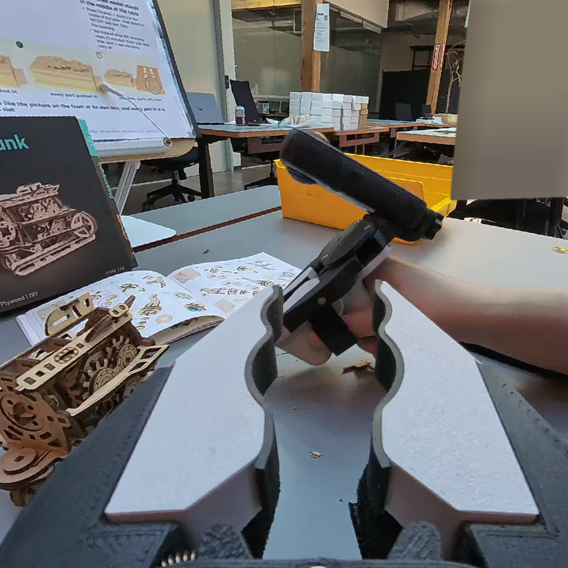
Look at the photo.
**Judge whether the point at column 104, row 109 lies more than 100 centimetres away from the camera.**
no

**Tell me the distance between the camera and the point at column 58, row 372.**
approximately 21.3 centimetres

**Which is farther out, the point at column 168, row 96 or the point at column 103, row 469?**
the point at column 168, row 96

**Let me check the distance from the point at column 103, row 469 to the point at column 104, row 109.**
approximately 56.7 centimetres

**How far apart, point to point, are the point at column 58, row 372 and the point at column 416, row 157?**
approximately 205.6 centimetres

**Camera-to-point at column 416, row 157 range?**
approximately 198.1 centimetres

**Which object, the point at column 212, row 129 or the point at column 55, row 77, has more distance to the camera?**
the point at column 212, row 129

